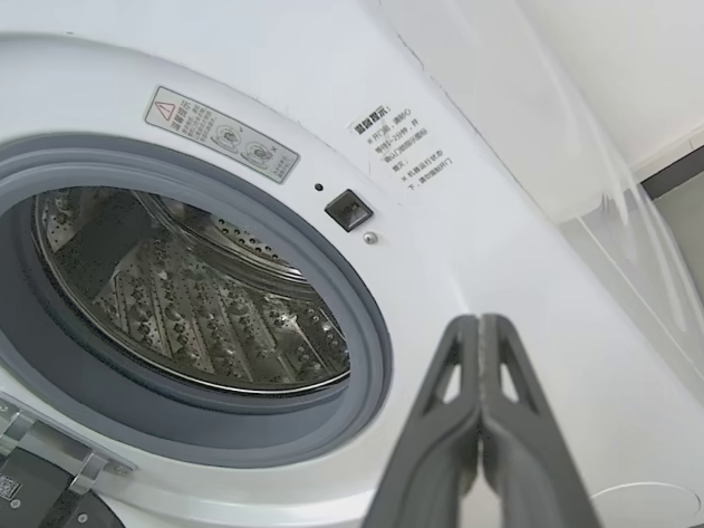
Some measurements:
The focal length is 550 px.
(1) Estimate how far from the lens the spot at (x=57, y=374) is. I need it in centimetres. Format: JSON
Solution: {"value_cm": 54.8}
(2) Estimate how far from the lens the spot at (x=100, y=30) is. I need it in centimetres. Format: JSON
Solution: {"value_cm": 30.0}
(3) Estimate how far from the lens the spot at (x=533, y=197) is. I need it in centimetres. Format: JSON
Solution: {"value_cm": 30.4}
(4) Estimate how far from the lens the spot at (x=122, y=142) is. I need it in centimetres. Format: JSON
Solution: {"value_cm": 36.2}
(5) Estimate how far from the lens the spot at (x=647, y=265) is. I need it in centimetres. Format: JSON
Solution: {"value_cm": 48.3}
(6) Estimate how far from the lens the spot at (x=460, y=268) is. I need it in centimetres. Format: JSON
Solution: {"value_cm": 33.6}
(7) In this picture, how far from the camera is the spot at (x=338, y=431) in centimetres? Format: JSON
Solution: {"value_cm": 49.8}
(8) Taking depth into account, what's the distance between the spot at (x=122, y=142) and the spot at (x=647, y=265) in centimetres? Format: JSON
Solution: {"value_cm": 43.6}
